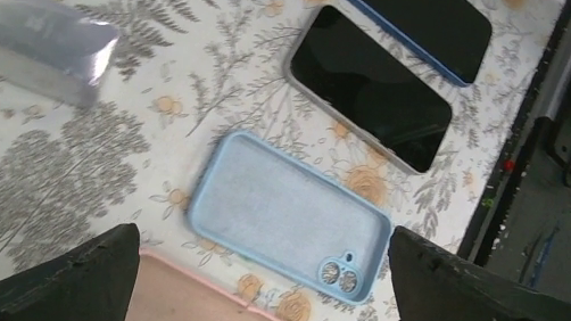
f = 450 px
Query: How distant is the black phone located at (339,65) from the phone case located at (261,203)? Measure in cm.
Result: 11.9 centimeters.
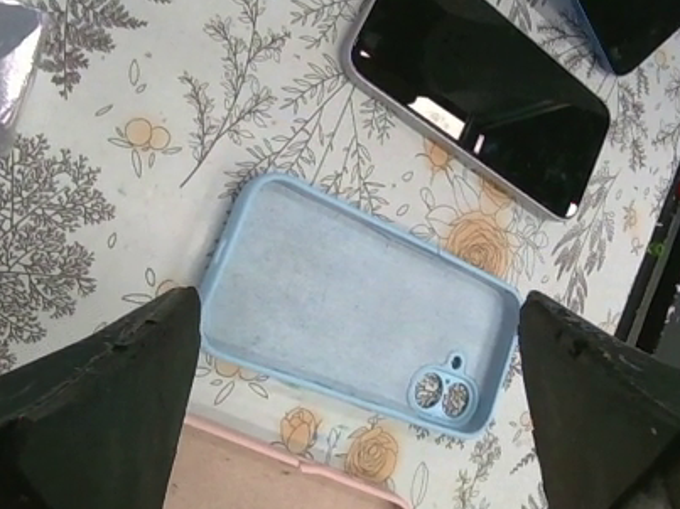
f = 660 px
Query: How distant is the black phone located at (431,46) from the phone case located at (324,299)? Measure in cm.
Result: 12.1 centimeters.
